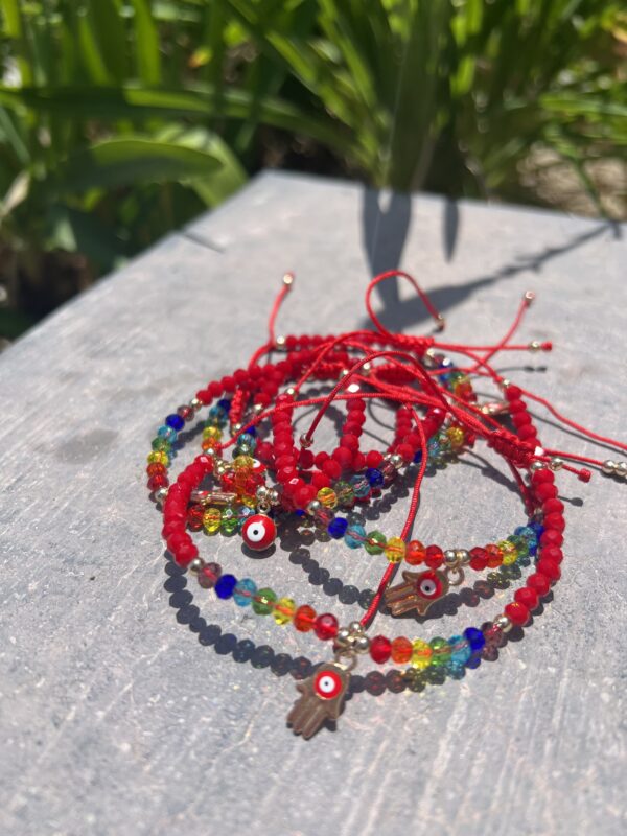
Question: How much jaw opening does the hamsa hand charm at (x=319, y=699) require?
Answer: 0.8 centimetres

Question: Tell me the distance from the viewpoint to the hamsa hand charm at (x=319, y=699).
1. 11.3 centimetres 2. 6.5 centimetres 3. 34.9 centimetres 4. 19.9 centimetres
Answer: 4. 19.9 centimetres

